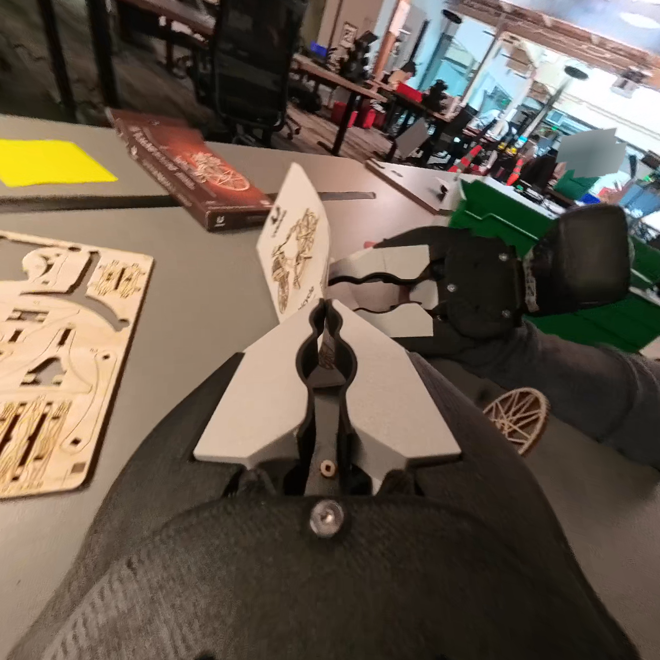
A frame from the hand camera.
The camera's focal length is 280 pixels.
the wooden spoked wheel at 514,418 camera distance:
17 cm.
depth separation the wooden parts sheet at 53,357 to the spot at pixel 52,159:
11 cm.
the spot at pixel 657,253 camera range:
67 cm.
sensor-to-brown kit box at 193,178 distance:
29 cm.
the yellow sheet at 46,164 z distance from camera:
25 cm.
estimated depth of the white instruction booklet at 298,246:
17 cm.
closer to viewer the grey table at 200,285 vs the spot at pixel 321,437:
The spot at pixel 321,437.
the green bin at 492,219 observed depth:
31 cm.
